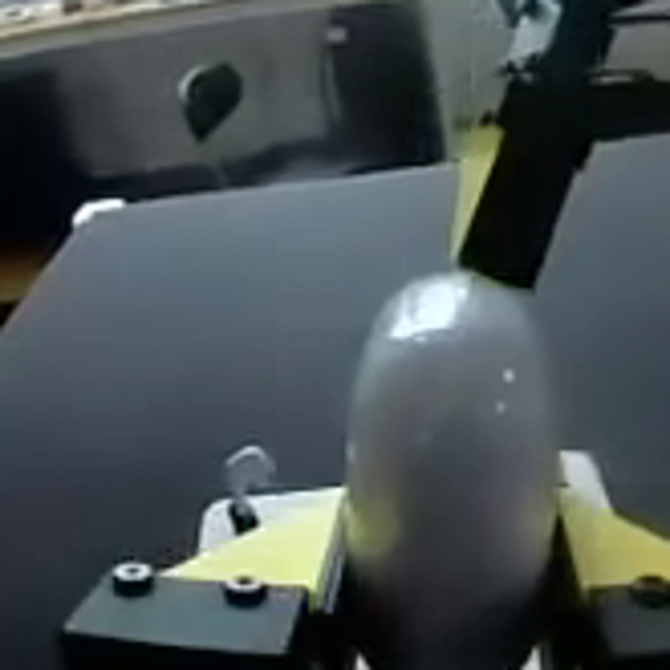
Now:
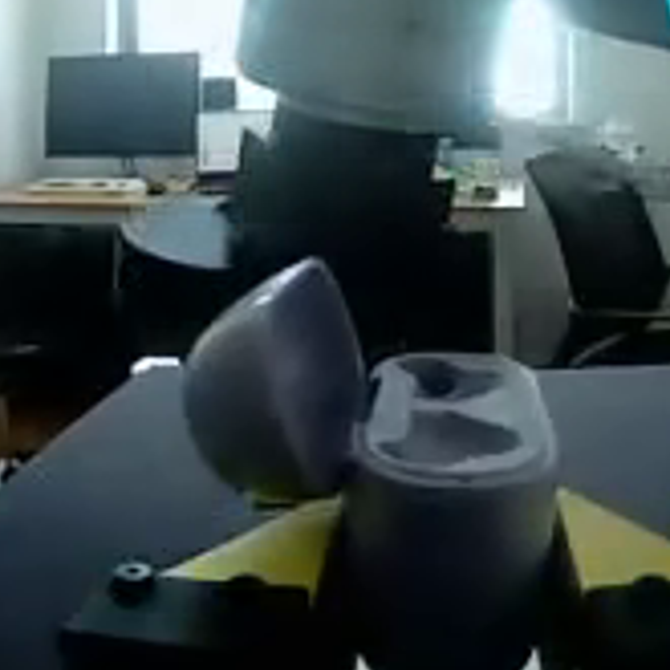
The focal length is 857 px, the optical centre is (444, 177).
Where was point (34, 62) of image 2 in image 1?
out of view
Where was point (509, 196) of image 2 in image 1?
out of view
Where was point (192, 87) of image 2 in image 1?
out of view
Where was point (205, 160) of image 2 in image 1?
out of view
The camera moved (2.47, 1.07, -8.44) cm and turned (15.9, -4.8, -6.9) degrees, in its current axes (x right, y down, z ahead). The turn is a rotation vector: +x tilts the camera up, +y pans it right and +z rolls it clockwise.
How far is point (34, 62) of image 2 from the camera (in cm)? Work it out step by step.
Same point in image 1: out of view, so can't triangulate
Depth ≈ 295.1 cm
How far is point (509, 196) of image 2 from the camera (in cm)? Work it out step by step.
Same point in image 1: out of view, so can't triangulate
Depth ≈ 230.9 cm
